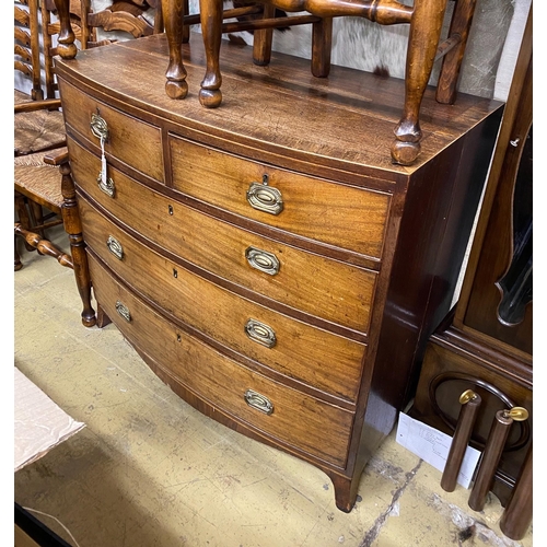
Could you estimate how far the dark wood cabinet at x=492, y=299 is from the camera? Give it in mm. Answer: Looks like 2030 millimeters.
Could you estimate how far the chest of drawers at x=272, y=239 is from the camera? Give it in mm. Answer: Looks like 1825 millimeters.
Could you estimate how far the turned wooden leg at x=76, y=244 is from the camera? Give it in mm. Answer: Looks like 2551 millimeters.
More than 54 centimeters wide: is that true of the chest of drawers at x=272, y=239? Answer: Yes
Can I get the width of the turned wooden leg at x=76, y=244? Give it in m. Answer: Around 0.041 meters, I'd say.
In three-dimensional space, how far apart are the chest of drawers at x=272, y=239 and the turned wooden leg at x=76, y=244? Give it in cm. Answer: Around 94.8 centimeters.
